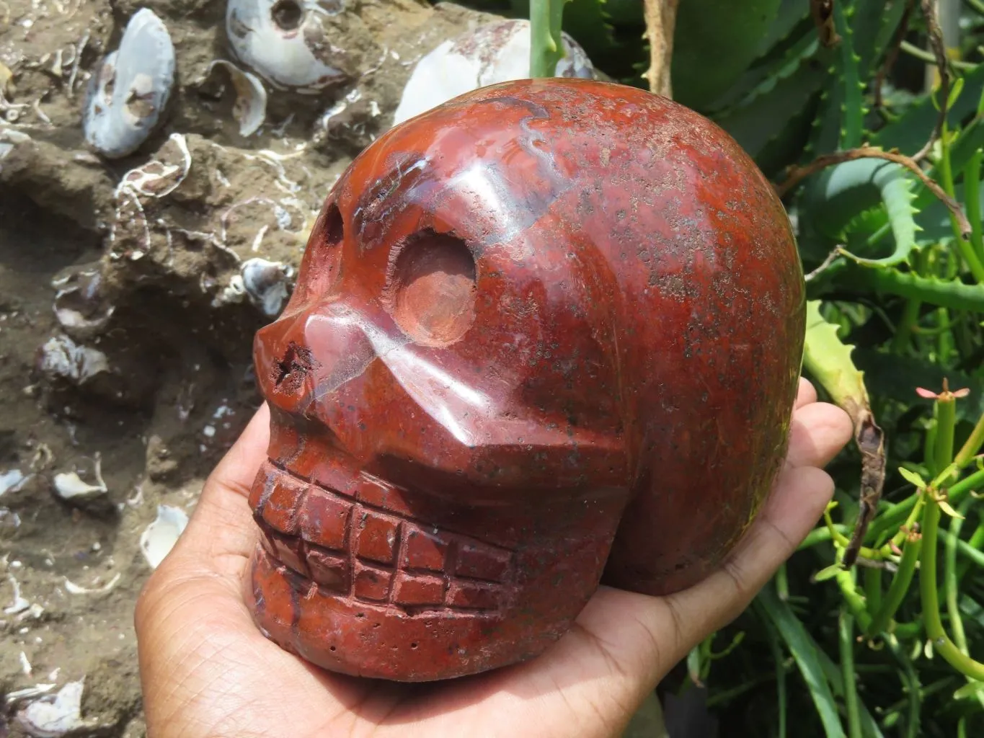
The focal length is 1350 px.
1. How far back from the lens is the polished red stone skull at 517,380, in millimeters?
315
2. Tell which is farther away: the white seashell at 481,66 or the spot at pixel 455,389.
white seashell at 481,66
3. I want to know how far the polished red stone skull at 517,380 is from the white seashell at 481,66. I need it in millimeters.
170
